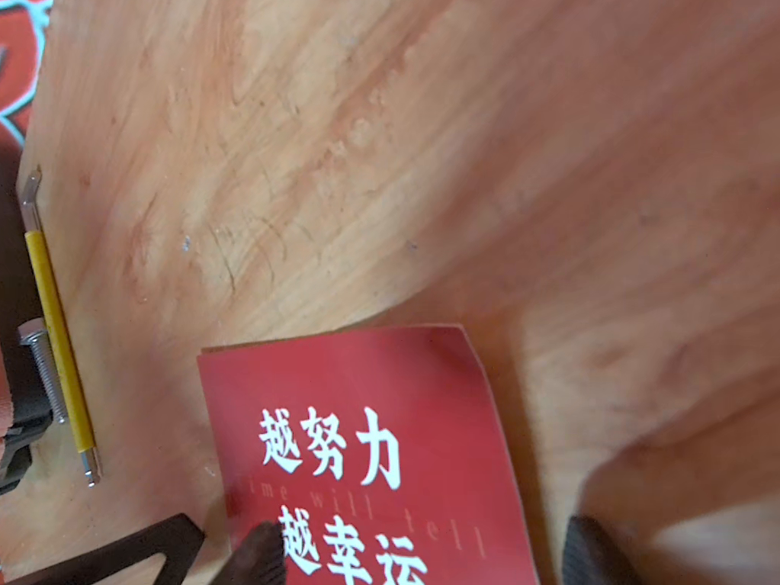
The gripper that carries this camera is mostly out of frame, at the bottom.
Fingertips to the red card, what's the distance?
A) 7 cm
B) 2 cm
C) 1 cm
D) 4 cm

D) 4 cm

